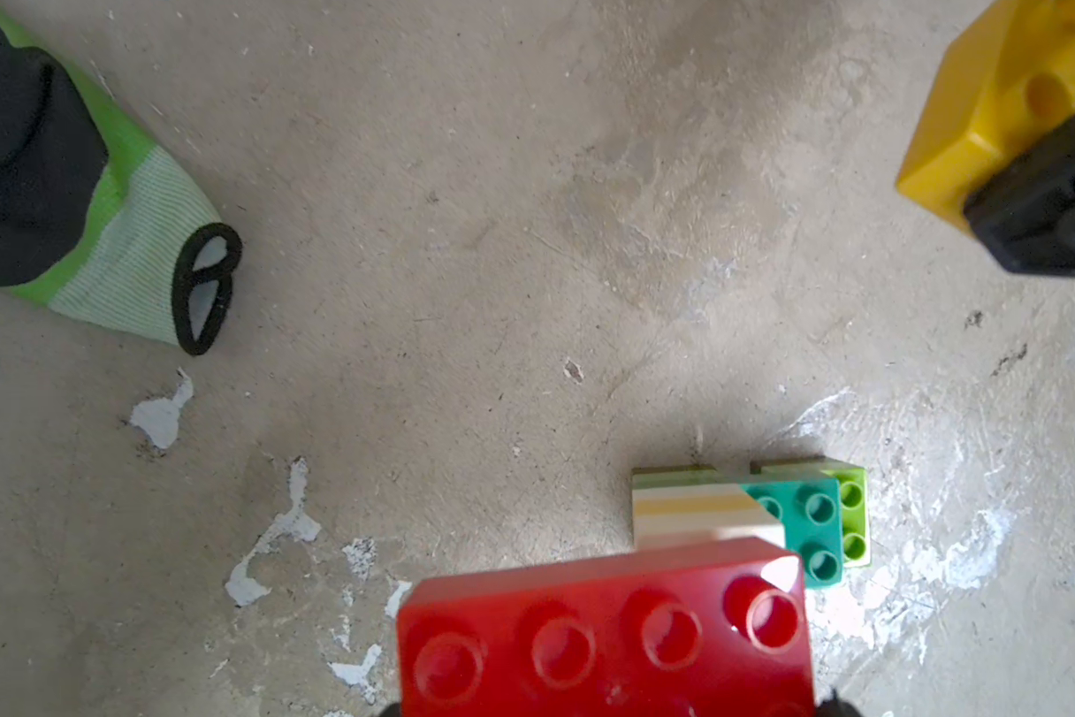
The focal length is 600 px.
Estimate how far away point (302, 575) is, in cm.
24.2
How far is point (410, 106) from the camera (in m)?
0.242
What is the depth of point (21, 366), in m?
0.243
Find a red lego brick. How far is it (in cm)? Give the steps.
Pixel: (599, 682)
Edge pixels: (402, 712), (809, 658)
Size in the image = sqrt((809 - 402)**2 + (712 - 658)**2) = 411 px
Real size ~ 6.1 cm
Distance = focal length * real size / size in the image = 600 * 6.1 / 411 = 8.9 cm
